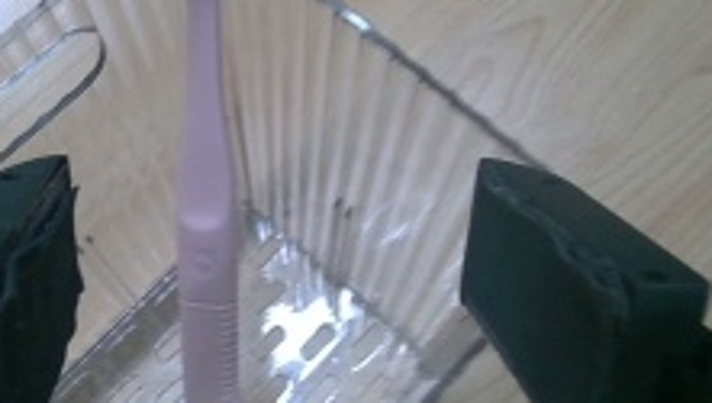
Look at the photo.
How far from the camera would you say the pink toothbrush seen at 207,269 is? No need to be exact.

Close to 13 cm.

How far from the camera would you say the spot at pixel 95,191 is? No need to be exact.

Close to 15 cm.

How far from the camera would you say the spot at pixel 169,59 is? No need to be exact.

Close to 15 cm.

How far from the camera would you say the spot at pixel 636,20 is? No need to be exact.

Close to 26 cm.

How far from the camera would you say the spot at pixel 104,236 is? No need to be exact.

Close to 17 cm.

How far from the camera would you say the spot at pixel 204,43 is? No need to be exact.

Close to 13 cm.

